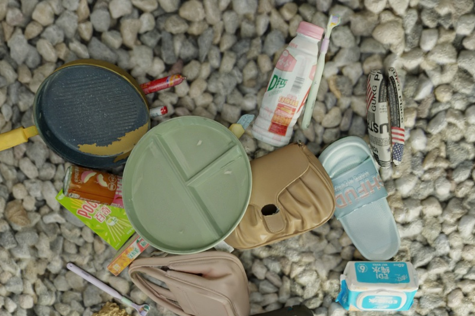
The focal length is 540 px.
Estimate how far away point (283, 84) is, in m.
0.85
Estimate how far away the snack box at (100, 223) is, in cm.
103.1
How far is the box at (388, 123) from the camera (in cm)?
88.5
